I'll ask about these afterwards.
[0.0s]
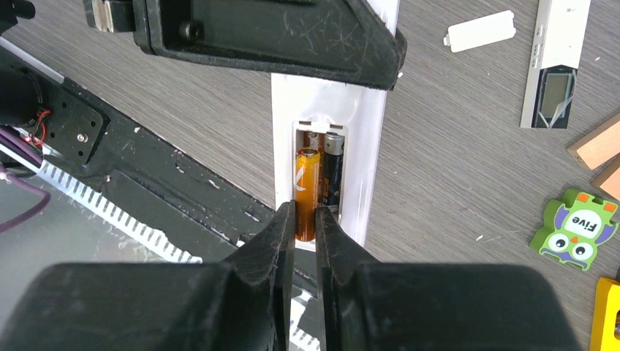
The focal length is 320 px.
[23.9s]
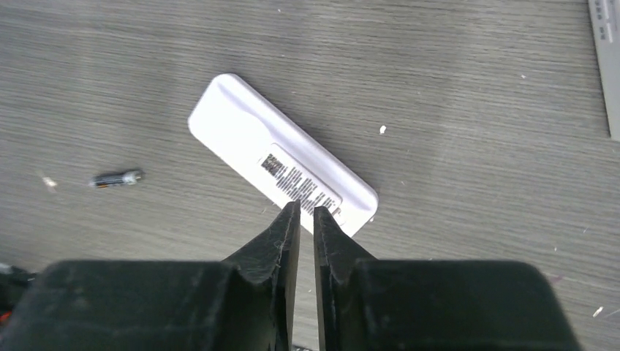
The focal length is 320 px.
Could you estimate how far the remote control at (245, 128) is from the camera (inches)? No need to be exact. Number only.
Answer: 8
